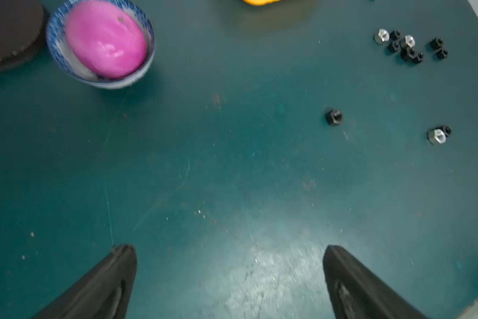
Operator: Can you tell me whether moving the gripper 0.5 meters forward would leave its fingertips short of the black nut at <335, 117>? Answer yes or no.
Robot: no
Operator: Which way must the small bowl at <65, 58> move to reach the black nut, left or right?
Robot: right
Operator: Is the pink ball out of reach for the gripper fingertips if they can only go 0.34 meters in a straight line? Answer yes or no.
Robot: no
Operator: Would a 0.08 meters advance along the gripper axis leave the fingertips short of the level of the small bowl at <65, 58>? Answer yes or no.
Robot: yes
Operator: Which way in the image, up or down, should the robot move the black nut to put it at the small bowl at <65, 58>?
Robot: up
